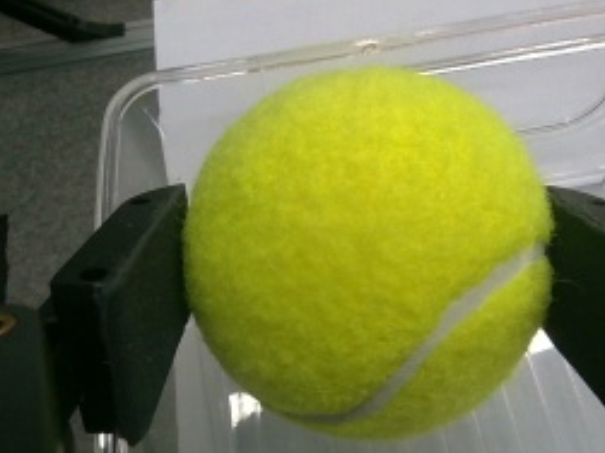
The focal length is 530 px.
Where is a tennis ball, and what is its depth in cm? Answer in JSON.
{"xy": [367, 220], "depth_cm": 8.1}
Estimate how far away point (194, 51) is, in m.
0.209
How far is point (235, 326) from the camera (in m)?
0.091
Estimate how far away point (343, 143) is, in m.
0.083
